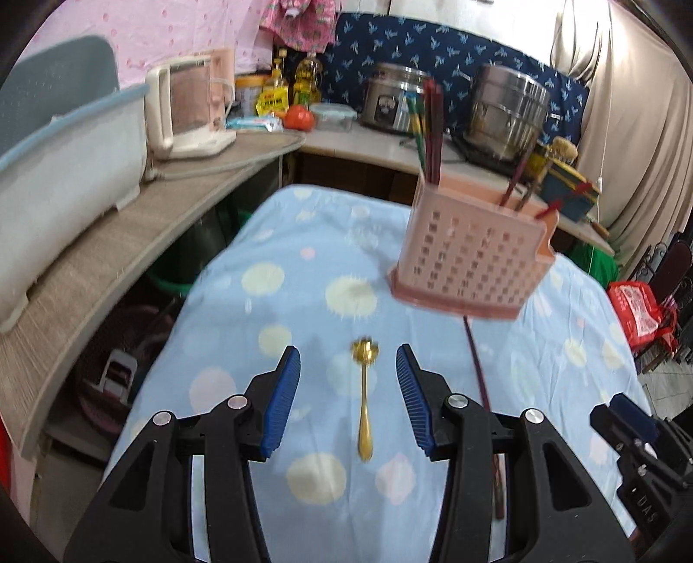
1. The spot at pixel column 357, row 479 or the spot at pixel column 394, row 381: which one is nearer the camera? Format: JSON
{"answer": "spot at pixel column 357, row 479"}
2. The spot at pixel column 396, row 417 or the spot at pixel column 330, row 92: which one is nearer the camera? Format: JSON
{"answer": "spot at pixel column 396, row 417"}
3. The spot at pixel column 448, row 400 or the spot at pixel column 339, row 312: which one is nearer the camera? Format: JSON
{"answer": "spot at pixel column 448, row 400"}
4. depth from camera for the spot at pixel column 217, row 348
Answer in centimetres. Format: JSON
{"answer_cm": 23.4}
